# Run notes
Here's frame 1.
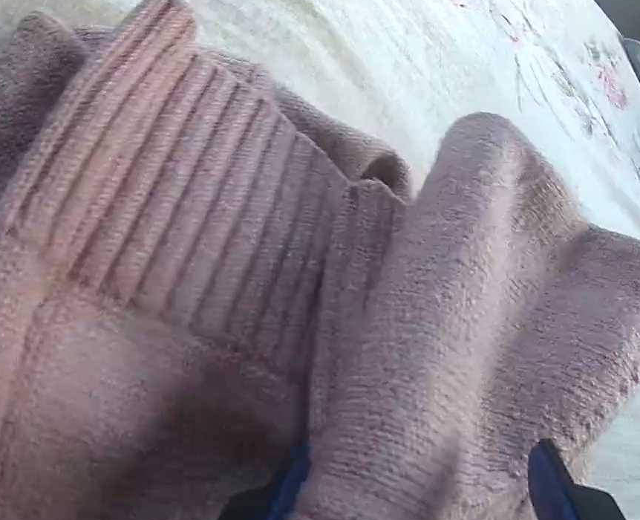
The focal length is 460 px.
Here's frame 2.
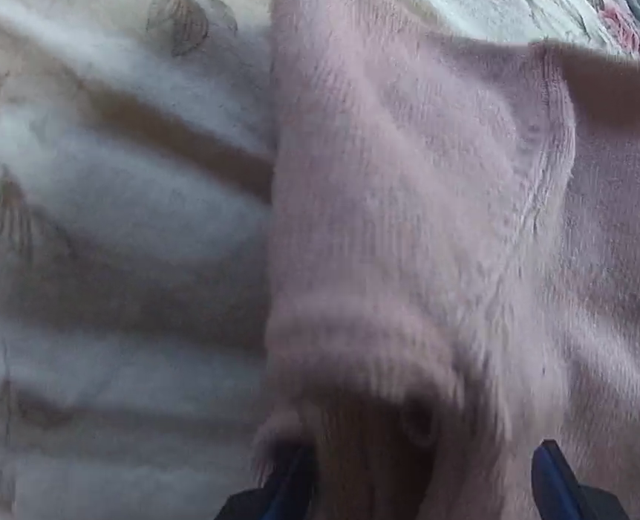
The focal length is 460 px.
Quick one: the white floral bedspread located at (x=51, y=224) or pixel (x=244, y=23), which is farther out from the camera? pixel (x=244, y=23)
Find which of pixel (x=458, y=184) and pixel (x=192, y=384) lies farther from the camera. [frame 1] pixel (x=458, y=184)
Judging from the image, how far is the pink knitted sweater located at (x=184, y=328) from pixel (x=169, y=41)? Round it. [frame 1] approx. 8 cm
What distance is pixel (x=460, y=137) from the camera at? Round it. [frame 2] approx. 13 cm
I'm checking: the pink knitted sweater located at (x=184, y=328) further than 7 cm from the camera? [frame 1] yes
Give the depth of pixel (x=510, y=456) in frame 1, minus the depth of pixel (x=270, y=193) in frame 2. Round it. -3 cm
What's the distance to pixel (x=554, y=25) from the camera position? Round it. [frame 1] approx. 53 cm
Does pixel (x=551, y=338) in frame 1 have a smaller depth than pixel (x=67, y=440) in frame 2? no
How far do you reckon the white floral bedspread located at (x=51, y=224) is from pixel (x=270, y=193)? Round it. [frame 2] approx. 7 cm
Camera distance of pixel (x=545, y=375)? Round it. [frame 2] approx. 13 cm
